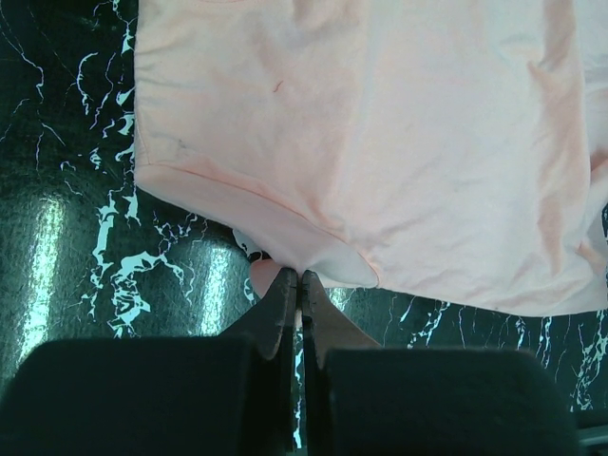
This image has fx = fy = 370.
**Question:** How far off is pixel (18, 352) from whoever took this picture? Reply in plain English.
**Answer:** Pixel (18, 352) sits about 230 mm away.

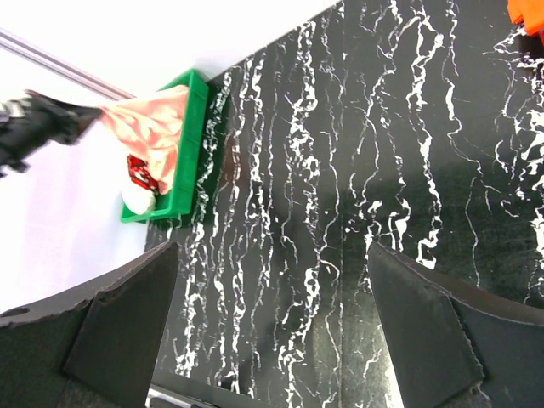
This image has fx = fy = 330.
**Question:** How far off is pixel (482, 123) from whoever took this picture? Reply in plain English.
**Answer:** Pixel (482, 123) sits about 402 mm away.

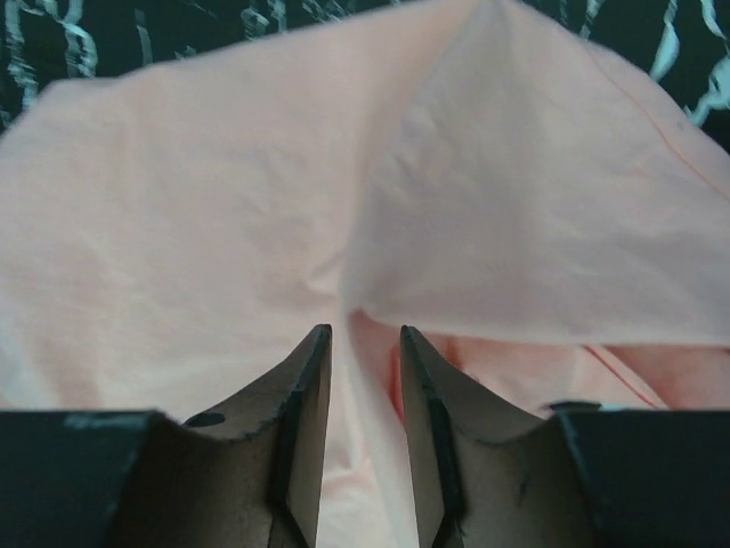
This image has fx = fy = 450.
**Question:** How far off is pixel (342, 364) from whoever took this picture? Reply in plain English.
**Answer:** Pixel (342, 364) sits about 260 mm away.

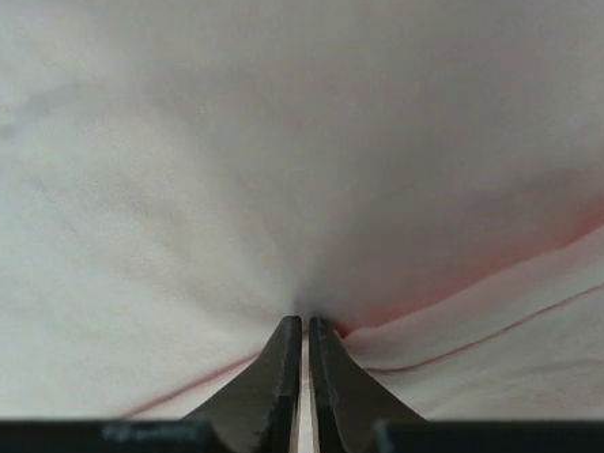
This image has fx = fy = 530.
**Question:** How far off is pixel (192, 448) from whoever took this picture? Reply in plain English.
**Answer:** Pixel (192, 448) sits about 40 mm away.

